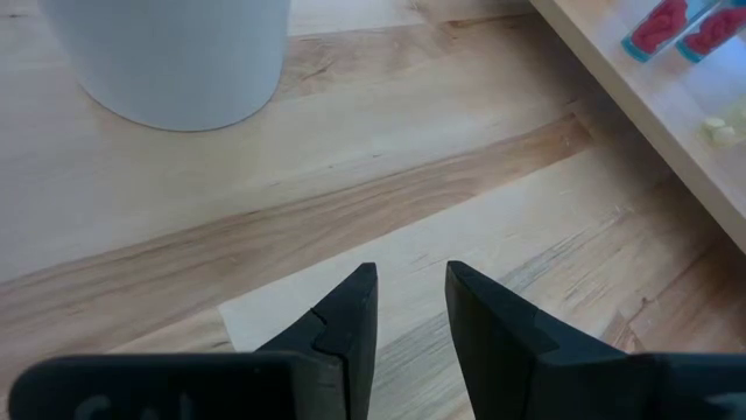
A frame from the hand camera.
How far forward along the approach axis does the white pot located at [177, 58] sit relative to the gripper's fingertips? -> Estimated 4.4 centimeters.
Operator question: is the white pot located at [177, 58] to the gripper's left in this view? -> yes
